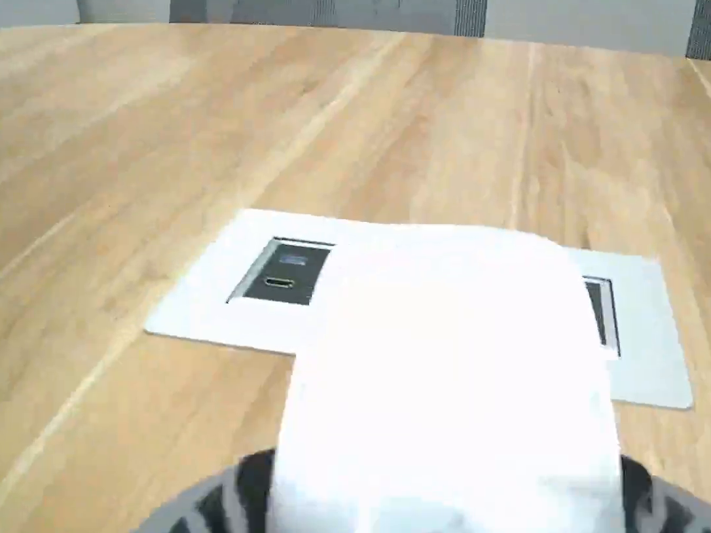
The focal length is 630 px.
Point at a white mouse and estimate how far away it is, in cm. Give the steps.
Pixel: (444, 513)
Edge pixels: (272, 486), (620, 502)
Size in pixels = √((620 − 272)² + (502 − 486)²) = 348 px
Real size ≈ 5.5 cm
Distance from the camera = focal length × real size / size in pixels = 630 × 5.5 / 348 = 10.0 cm
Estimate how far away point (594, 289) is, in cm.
33.2
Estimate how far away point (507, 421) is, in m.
0.103
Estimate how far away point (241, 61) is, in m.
0.645
